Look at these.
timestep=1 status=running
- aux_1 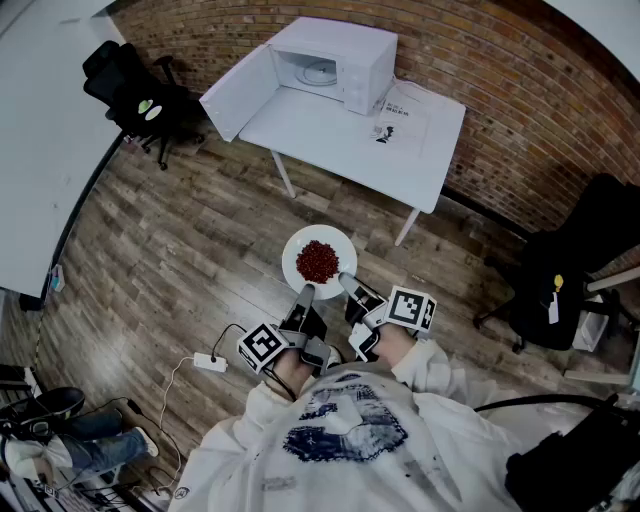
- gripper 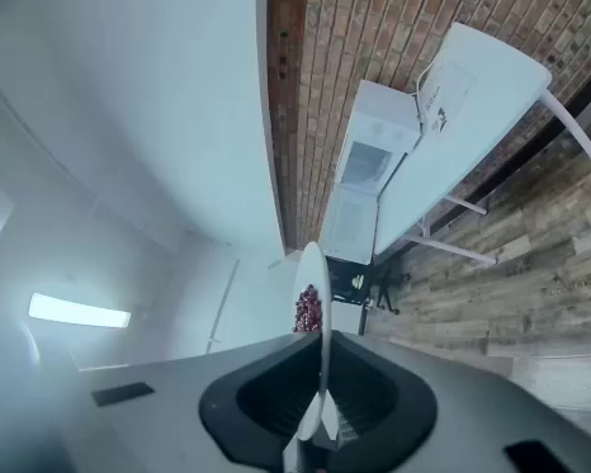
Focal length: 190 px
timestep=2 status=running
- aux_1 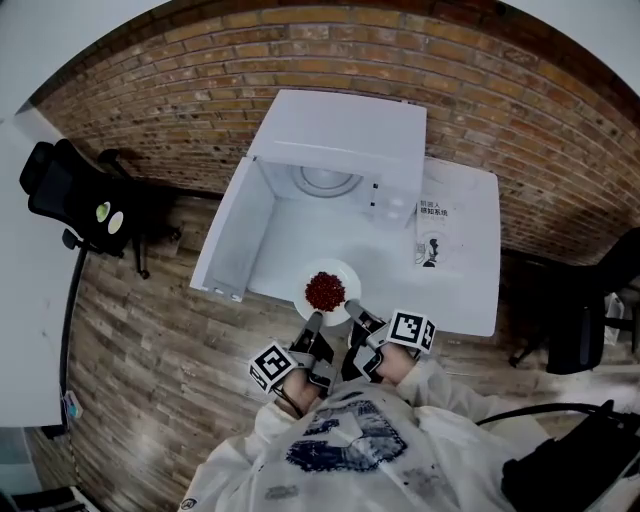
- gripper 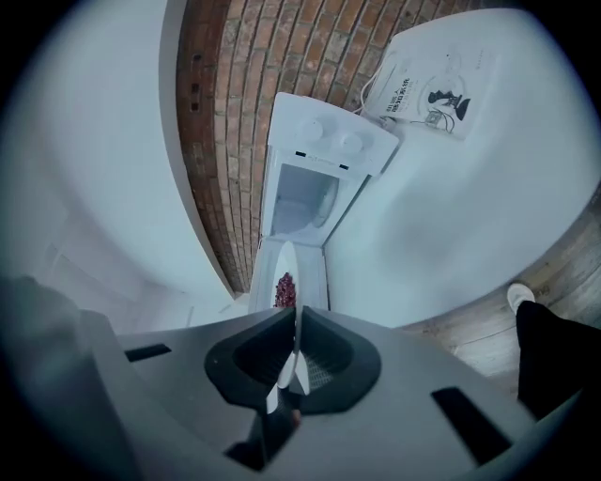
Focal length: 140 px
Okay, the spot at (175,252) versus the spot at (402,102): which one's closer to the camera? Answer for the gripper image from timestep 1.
The spot at (402,102)
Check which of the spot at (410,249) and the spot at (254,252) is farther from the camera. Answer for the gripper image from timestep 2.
The spot at (254,252)
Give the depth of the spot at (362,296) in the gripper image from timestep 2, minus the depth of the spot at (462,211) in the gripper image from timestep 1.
-792 mm
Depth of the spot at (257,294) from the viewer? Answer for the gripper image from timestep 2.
397 mm
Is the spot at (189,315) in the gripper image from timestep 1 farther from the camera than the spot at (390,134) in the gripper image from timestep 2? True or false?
True
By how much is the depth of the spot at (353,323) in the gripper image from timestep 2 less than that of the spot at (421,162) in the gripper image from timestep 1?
428 mm
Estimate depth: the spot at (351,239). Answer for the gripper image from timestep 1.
832 mm
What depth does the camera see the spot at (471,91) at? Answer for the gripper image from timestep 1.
257 mm
